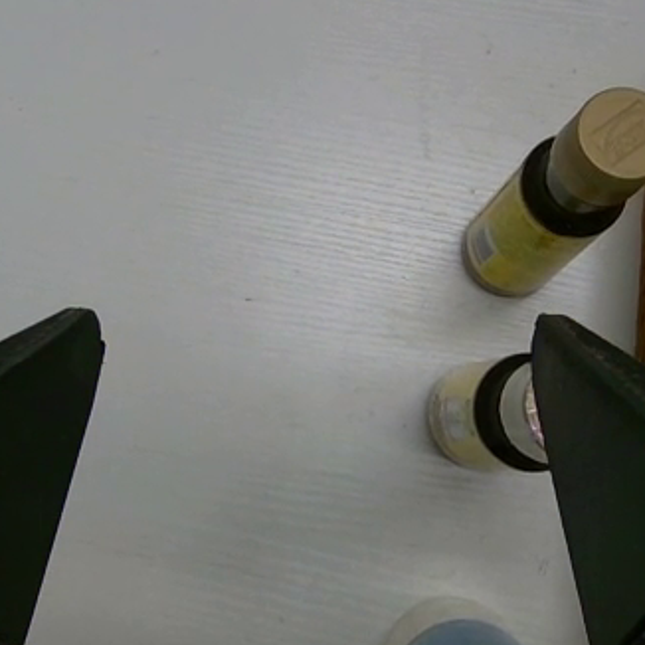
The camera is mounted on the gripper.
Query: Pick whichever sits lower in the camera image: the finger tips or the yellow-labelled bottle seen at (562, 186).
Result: The finger tips.
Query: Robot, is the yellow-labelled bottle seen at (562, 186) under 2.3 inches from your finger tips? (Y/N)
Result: N.
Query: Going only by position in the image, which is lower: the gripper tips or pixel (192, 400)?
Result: Pixel (192, 400).
